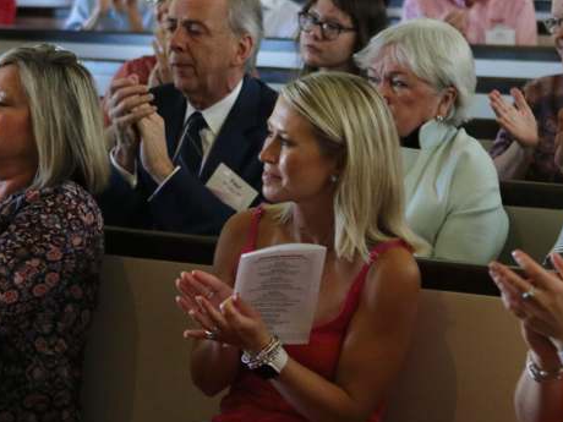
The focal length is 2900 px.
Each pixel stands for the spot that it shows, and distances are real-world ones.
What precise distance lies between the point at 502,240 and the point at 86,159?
1035 millimetres

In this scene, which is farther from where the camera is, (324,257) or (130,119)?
(130,119)

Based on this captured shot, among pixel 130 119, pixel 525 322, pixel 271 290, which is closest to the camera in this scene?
pixel 525 322

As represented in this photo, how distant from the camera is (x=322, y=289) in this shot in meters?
5.09

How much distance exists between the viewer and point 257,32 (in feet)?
24.7

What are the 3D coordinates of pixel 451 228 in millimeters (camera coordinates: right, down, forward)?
(370, 37, 6322)

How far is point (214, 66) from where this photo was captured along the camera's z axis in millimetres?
7237

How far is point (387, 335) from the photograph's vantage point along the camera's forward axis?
16.1 ft

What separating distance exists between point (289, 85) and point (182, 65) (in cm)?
201

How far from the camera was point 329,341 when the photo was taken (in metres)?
4.99

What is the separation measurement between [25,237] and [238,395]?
0.50 metres

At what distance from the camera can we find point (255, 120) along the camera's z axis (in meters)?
7.00

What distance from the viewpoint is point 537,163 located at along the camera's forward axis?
7467 mm

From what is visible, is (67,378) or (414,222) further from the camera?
(414,222)

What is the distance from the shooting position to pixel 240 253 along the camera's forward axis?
207 inches

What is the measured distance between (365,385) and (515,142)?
8.35 ft

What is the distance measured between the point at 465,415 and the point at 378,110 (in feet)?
1.85

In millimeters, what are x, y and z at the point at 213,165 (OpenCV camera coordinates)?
(-160, -106, 6819)

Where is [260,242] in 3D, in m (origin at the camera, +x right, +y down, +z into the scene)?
(-0.04, 0.06, 5.28)

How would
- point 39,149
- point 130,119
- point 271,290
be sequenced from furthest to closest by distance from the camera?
point 130,119 → point 39,149 → point 271,290

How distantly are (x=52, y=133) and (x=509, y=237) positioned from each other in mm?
1251

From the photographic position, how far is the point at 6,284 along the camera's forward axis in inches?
208

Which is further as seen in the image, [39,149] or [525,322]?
[39,149]
